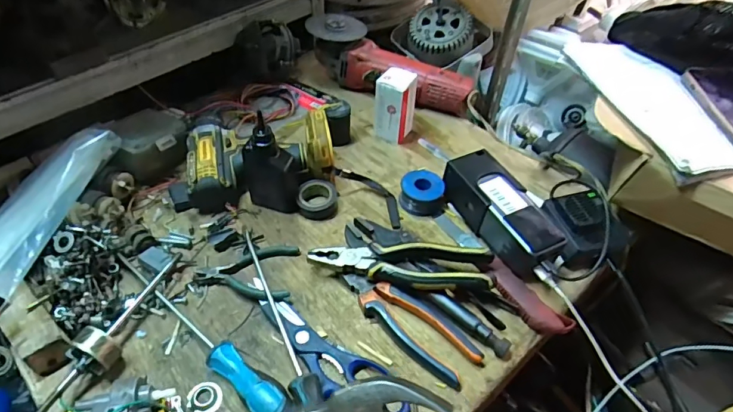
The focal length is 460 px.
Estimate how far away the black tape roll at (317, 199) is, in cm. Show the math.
Edge pixels: (296, 199), (338, 199)
True span across the view: about 5.3 cm
Apparent span = 338 - 296 = 42 px
Depth = focal length * true span / apparent span = 460 * 5.3 / 42 = 58.0 cm
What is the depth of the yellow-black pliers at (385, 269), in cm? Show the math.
Edge pixels: (307, 258), (493, 258)
True span across the view: about 20.4 cm
Apparent span = 493 - 307 = 186 px
Depth = focal length * true span / apparent span = 460 * 20.4 / 186 = 50.5 cm
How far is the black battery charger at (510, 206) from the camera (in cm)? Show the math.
Edge pixels: (449, 160), (546, 258)
True span across the view: about 16.2 cm
Apparent span = sqrt((546 - 449)^2 + (258 - 160)^2) = 138 px
Depth = focal length * true span / apparent span = 460 * 16.2 / 138 = 54.0 cm
